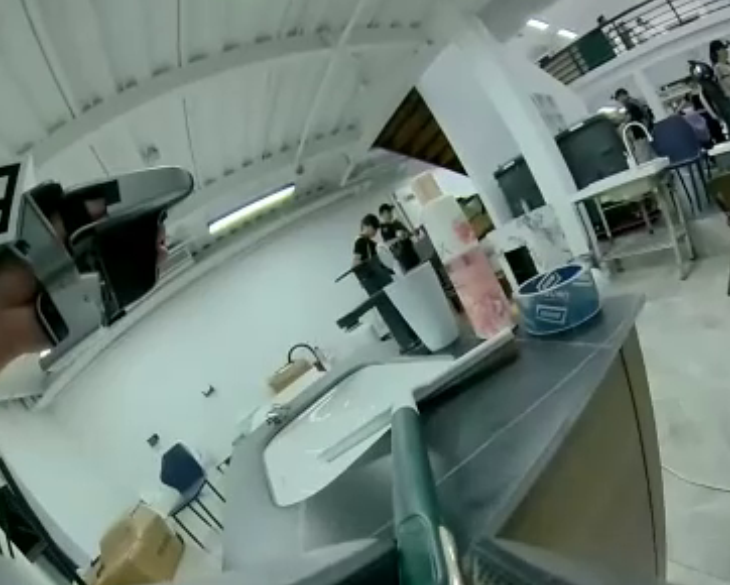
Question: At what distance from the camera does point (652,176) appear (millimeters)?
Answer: 1594

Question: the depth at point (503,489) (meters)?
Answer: 0.142

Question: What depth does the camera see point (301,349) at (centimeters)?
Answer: 514.6

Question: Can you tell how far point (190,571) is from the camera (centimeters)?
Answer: 180.7

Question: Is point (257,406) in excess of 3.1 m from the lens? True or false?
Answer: True

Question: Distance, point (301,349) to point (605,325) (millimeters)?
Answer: 5157

